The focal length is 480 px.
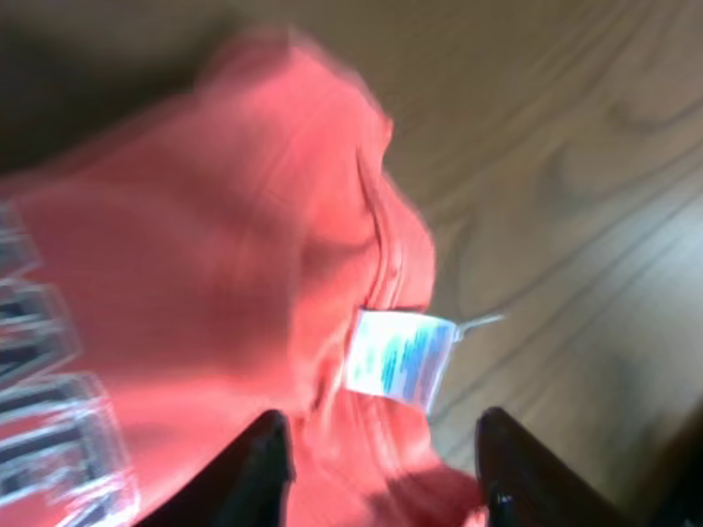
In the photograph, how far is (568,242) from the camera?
25.9 cm

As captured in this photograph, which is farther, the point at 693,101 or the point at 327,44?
the point at 693,101

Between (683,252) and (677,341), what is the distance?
2.28 inches

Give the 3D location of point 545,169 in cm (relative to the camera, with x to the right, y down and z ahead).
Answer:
(10.8, -5.2, 25.7)

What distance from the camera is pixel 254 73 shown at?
0.190m

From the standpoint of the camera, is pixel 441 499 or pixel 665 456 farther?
pixel 665 456

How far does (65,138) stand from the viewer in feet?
0.598

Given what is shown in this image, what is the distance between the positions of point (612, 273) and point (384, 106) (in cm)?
16.5

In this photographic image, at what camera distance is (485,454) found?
8.8 centimetres

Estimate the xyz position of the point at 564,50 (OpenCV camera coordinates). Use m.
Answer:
(0.125, -0.125, 0.269)

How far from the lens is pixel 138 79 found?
19.2 centimetres

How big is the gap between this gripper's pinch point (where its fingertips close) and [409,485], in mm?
133

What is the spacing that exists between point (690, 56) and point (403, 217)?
256mm

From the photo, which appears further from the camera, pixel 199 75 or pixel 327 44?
pixel 327 44

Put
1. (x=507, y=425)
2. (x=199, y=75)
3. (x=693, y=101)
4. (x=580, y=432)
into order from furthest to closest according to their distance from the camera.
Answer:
(x=693, y=101), (x=580, y=432), (x=199, y=75), (x=507, y=425)

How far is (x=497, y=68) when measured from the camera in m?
0.252

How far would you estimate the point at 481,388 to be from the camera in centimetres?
23.3

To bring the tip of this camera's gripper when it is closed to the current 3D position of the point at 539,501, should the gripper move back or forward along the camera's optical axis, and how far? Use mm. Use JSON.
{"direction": "back", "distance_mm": 34}

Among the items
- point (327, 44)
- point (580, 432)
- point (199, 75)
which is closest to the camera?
point (199, 75)

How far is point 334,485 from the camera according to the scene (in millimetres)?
195

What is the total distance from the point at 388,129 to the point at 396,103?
0.016 metres

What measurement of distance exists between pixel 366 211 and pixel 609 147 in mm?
169

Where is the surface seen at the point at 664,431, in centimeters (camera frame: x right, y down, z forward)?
(19.0, 10.2, 27.3)

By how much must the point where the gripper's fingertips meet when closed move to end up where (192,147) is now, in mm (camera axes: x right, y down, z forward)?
(-64, -77, 85)

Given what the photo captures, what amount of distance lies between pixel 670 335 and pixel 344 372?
0.220 metres

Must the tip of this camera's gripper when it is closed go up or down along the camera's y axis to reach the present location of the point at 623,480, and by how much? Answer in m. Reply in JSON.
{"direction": "down", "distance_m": 0.091}

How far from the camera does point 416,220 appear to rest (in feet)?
0.741
